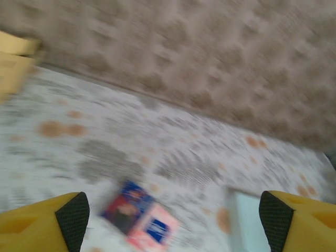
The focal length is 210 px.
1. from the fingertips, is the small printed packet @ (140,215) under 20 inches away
Yes
